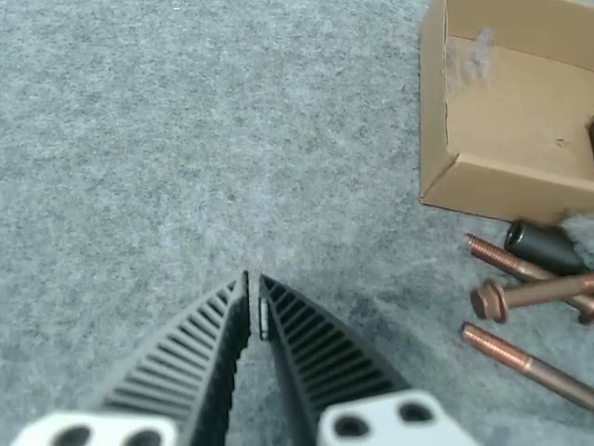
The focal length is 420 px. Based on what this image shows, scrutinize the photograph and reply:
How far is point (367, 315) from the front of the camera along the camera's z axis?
185 millimetres

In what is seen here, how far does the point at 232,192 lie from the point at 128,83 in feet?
0.318

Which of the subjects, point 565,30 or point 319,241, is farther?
point 565,30

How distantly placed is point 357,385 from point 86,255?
0.146 meters

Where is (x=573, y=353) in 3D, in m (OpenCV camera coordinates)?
(0.125, 0.058, 0.189)

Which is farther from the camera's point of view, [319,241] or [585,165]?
[585,165]

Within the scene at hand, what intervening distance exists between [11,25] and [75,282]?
186mm

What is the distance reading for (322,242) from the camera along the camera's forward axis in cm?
20.1

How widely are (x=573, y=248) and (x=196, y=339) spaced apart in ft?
0.602

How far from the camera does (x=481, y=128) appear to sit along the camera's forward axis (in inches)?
10.02

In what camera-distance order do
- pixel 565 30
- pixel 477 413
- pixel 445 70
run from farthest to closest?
pixel 565 30 > pixel 445 70 > pixel 477 413

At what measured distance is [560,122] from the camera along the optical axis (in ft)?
0.881

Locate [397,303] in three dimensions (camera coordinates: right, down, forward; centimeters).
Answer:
(4.6, 3.5, 18.9)

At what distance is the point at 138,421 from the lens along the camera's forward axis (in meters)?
0.071

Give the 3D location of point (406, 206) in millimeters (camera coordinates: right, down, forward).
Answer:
(58, -10, 219)

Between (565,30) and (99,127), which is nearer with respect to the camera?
(99,127)

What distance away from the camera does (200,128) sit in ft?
0.755

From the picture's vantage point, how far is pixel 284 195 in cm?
21.4

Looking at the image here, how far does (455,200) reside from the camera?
204mm

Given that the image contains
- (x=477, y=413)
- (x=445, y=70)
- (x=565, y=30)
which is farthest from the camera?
(x=565, y=30)

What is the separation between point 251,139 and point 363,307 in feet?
0.358

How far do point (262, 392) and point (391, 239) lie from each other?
0.309ft

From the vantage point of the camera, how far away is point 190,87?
0.807 feet
